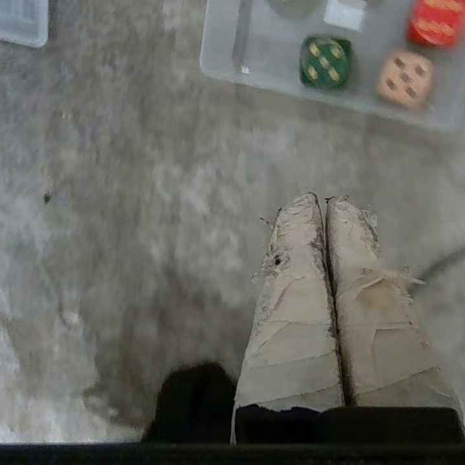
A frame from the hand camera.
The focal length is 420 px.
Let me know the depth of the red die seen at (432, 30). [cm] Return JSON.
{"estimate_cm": 40.1}
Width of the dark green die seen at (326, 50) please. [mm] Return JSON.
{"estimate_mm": 53}
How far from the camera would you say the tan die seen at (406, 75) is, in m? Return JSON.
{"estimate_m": 0.421}
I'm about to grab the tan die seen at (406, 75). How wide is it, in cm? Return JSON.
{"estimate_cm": 5.3}
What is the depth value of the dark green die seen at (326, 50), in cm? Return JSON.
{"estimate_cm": 42.4}
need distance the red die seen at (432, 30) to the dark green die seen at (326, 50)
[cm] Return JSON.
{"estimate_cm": 10.4}
